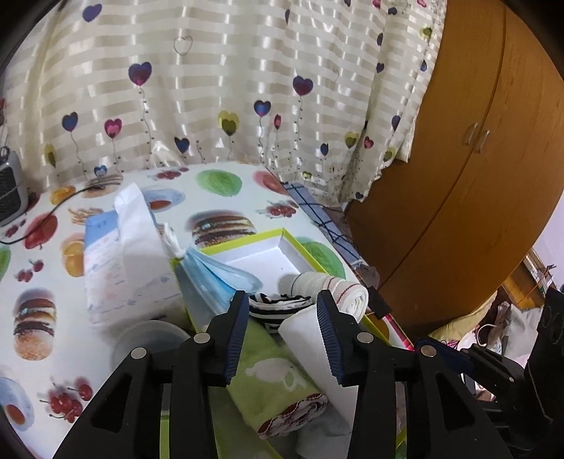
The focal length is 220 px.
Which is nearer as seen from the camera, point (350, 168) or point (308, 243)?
point (308, 243)

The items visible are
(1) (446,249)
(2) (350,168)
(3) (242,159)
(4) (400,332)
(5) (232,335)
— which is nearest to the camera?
(5) (232,335)

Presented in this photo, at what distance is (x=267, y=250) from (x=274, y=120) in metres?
0.450

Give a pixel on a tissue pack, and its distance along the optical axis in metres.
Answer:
(120, 261), 0.138 metres

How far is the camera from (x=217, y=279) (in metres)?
0.194

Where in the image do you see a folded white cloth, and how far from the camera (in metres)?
(307, 339), 0.140 metres

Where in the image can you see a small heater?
(11, 187)

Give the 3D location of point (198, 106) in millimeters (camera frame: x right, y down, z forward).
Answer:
(-205, -332, 439)

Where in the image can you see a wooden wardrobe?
(458, 170)

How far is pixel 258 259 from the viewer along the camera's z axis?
0.277 meters

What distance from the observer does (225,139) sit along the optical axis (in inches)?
21.62

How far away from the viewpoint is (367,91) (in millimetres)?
600

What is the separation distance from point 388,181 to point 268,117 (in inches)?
23.68

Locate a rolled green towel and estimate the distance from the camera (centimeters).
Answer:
(274, 370), 13.0 centimeters

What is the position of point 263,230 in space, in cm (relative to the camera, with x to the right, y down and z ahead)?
(-2.6, -1.5, 32.3)

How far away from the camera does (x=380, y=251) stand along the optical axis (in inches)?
37.53

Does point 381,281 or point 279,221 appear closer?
point 279,221

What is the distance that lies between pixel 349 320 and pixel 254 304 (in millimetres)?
107

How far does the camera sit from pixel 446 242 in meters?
0.665

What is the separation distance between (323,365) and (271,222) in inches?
9.54

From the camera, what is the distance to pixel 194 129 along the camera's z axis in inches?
18.69

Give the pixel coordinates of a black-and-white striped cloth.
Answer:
[278,305]

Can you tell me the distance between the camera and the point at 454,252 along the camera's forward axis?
638 mm
